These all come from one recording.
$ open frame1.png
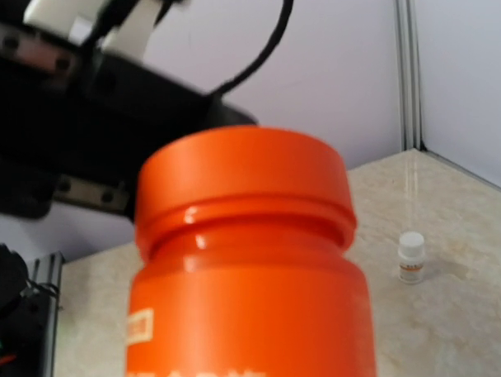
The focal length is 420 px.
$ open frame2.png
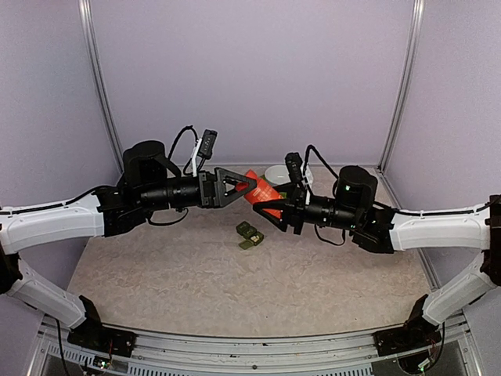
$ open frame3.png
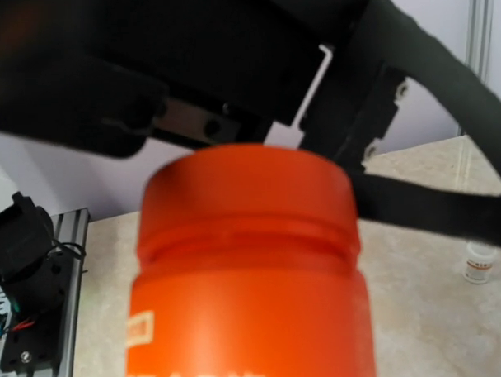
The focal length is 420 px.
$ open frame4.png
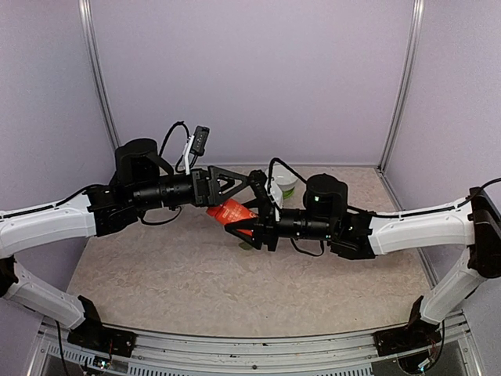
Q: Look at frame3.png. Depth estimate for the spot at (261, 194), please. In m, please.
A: ~0.071 m.
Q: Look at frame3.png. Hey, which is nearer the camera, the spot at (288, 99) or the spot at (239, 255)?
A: The spot at (239, 255).
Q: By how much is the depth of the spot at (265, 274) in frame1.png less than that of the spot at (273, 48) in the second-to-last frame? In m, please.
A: 0.041 m.
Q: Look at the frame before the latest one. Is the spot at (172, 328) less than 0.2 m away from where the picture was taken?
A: Yes.
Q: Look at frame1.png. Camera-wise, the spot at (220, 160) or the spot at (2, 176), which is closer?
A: The spot at (220, 160).
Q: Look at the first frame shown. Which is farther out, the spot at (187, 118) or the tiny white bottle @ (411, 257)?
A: The tiny white bottle @ (411, 257).
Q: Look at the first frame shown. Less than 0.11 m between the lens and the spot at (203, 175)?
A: Yes.
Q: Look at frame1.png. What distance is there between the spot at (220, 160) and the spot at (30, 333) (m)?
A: ~0.543 m.
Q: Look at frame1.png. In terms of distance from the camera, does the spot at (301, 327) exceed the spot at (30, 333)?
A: No.
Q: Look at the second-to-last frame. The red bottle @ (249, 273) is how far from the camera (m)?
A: ~0.064 m.
